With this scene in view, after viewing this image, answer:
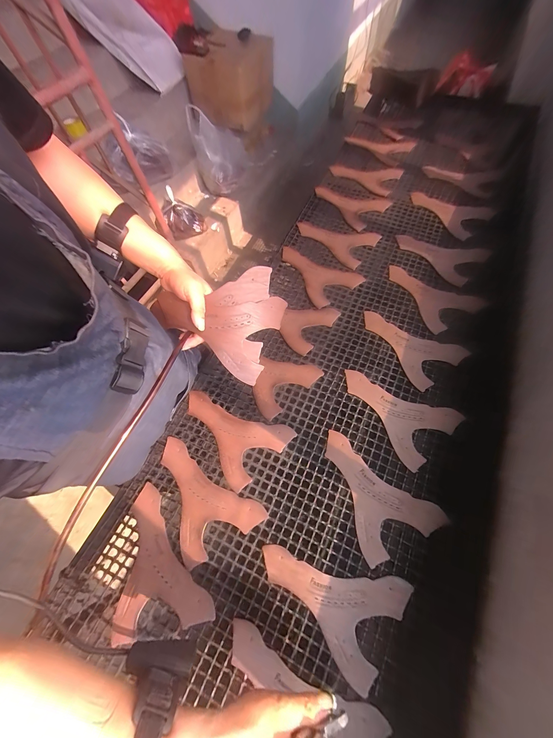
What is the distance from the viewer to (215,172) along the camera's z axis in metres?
1.54

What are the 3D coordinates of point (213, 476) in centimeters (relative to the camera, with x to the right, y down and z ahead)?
(-12.1, 20.6, 51.4)

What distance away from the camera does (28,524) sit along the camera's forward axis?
1228 mm

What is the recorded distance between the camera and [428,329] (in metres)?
0.64

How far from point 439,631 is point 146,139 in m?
1.94

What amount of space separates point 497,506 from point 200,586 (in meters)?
0.51

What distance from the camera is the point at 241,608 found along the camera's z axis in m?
0.43

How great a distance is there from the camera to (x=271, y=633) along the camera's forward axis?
0.42m

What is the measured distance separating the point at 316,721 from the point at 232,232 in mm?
1931

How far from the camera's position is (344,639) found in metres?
0.41

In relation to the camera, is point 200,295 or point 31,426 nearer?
point 31,426

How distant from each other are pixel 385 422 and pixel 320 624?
34.9cm

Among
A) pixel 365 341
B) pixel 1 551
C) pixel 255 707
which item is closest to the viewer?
pixel 255 707

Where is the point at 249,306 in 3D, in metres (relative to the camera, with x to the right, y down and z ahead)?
(-0.043, -0.101, 0.437)

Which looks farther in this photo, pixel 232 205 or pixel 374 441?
pixel 232 205

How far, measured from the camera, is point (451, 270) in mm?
729

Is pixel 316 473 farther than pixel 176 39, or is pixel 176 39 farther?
pixel 176 39

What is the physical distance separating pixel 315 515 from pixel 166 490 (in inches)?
11.17

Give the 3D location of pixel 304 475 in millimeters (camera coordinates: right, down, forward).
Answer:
(54, 202, 510)

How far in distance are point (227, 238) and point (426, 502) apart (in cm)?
171.3

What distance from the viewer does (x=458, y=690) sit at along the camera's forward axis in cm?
35.9

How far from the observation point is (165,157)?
1.37 metres

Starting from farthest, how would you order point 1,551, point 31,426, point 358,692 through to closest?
point 1,551, point 358,692, point 31,426
